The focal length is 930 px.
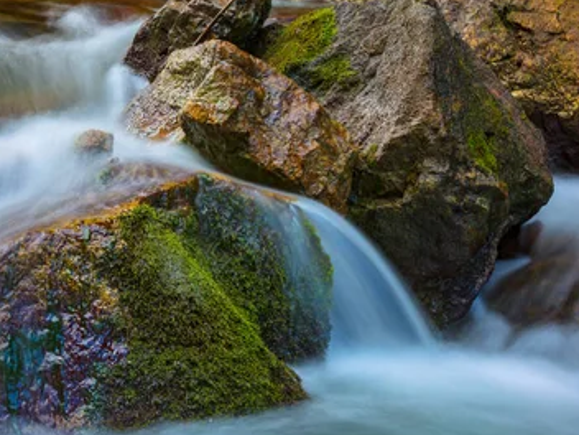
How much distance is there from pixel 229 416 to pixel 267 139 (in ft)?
5.29

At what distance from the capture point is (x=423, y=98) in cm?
496

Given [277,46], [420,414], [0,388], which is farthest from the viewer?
[277,46]

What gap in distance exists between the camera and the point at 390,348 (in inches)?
186

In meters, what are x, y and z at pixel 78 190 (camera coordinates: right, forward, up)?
(-1.03, 4.47, 0.13)

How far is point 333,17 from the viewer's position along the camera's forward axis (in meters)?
6.05

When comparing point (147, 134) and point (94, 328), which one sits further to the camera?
point (147, 134)

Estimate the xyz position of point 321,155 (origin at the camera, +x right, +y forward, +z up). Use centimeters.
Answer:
(16, 479, 32)

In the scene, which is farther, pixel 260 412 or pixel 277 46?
pixel 277 46

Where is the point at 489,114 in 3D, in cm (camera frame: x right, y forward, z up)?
(114, 539, 59)

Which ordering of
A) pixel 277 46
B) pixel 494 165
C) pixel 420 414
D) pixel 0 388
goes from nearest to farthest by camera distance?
pixel 0 388
pixel 420 414
pixel 494 165
pixel 277 46

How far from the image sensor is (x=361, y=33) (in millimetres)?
5767

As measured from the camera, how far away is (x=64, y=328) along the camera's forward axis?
3463mm

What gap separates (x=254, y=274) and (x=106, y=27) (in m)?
5.00

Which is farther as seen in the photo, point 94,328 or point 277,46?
point 277,46

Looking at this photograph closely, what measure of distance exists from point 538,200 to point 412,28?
1.28m

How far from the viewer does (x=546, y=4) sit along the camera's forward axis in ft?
22.6

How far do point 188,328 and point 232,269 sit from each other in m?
0.55

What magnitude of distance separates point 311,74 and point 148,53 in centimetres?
159

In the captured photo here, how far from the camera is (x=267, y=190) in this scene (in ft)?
14.8

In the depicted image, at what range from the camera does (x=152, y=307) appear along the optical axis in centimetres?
361

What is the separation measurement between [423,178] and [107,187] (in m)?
1.67

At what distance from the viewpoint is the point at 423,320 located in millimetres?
4964
